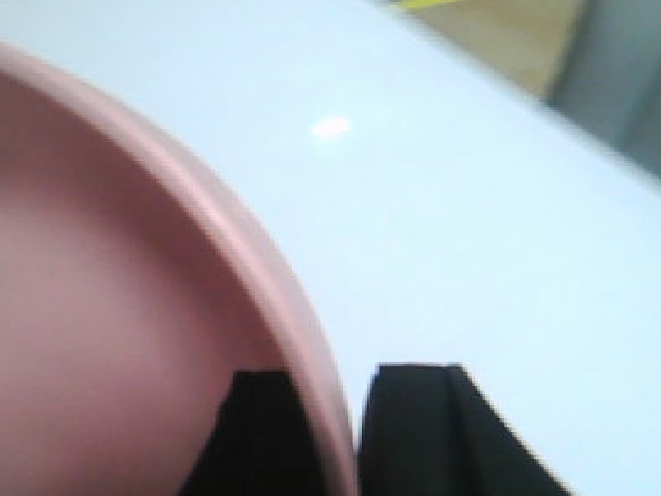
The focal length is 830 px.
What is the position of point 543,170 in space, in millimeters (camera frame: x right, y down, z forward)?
(172, -63, 672)

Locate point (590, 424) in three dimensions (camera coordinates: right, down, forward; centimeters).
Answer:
(15.0, 10.1, 49.0)

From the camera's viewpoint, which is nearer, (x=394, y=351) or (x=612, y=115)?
(x=394, y=351)

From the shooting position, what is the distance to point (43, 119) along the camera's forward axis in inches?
5.00

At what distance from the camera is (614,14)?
105.9 centimetres

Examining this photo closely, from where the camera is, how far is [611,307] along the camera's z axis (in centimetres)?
57.0

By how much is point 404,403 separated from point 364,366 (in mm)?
370

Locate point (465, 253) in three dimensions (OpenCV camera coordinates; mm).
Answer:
(93, 3, 573)

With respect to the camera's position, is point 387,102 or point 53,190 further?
point 387,102

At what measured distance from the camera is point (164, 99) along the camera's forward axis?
614 millimetres

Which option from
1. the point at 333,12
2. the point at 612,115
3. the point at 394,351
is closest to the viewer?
the point at 394,351

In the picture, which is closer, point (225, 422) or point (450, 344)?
point (225, 422)

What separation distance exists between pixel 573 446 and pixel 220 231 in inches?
16.38

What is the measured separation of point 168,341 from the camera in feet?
0.494

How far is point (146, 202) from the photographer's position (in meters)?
0.137

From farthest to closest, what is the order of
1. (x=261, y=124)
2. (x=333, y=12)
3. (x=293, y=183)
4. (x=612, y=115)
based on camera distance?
(x=612, y=115), (x=333, y=12), (x=261, y=124), (x=293, y=183)

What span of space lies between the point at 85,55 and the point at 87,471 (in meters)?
0.524

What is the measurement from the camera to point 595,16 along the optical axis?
1067 millimetres

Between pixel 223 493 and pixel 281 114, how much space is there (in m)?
0.558

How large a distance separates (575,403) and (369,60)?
364mm

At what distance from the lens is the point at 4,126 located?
129mm

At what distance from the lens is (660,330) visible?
56.5 centimetres
